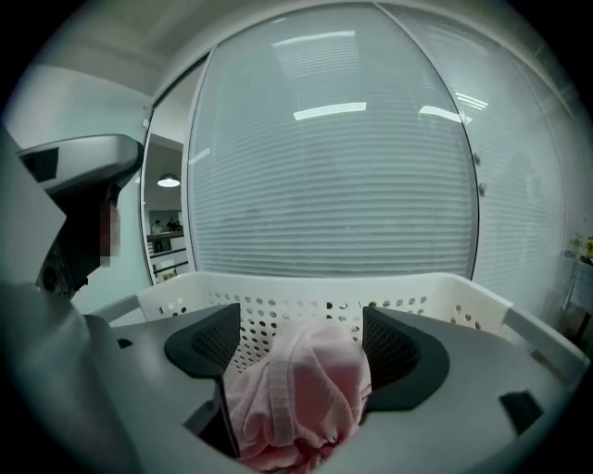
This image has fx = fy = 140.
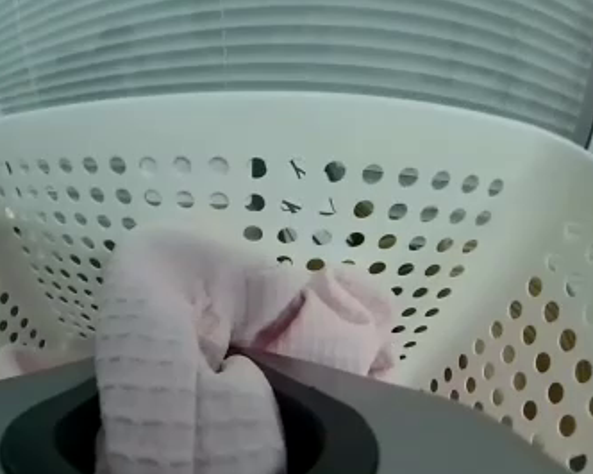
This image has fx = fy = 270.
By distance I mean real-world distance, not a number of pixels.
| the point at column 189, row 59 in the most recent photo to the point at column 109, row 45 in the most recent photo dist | 134 millimeters. |
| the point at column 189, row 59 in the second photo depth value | 296 millimeters. |
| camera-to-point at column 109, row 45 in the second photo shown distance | 268 millimeters. |
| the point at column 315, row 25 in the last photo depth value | 277 millimeters. |
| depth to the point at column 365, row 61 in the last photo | 304 millimeters. |
